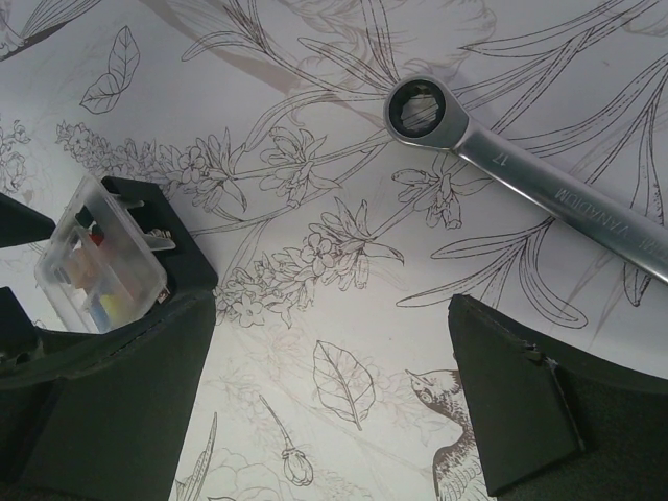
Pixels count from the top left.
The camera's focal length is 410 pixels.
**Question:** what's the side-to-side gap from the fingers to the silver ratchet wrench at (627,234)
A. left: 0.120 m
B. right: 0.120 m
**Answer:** B

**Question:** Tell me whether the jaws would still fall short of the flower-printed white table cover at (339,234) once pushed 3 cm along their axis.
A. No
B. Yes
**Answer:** B

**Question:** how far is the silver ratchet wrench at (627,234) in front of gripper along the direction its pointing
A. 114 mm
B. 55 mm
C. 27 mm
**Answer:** C

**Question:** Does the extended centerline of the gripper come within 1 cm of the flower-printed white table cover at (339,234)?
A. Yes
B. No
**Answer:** B

